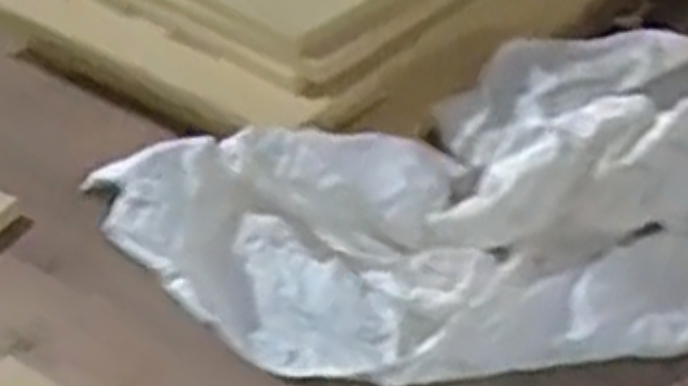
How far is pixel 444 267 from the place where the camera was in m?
0.885

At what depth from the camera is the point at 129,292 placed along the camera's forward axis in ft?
3.068

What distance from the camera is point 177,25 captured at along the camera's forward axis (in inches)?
43.05

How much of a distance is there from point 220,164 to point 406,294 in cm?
16.5

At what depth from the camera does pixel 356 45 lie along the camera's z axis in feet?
3.420

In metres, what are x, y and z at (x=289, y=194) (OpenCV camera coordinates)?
(-0.038, 0.001, 0.917)

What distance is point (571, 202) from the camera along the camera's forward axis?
90.6 centimetres

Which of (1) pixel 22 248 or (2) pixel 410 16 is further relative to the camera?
(2) pixel 410 16

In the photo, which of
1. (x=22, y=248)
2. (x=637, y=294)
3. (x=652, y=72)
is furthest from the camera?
(x=652, y=72)

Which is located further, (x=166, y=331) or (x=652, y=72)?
(x=652, y=72)

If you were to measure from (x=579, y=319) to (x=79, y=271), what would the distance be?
354mm

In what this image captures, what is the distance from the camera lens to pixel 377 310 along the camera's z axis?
34.96 inches

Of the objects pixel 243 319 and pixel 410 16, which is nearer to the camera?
pixel 243 319

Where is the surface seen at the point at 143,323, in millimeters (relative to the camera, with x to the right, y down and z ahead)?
(-138, 90, 906)

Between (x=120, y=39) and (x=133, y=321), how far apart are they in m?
0.297

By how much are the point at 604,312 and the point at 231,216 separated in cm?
26.1

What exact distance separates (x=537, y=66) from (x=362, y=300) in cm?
31.4

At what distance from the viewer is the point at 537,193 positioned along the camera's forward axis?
35.64 inches

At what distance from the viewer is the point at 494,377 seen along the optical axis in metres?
0.843

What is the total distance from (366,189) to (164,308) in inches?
6.35

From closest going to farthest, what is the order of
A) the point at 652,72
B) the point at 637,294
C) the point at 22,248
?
the point at 637,294 < the point at 22,248 < the point at 652,72

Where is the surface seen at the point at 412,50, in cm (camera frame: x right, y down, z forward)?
(5.7, -11.9, 113.9)

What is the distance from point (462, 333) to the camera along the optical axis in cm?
84.3
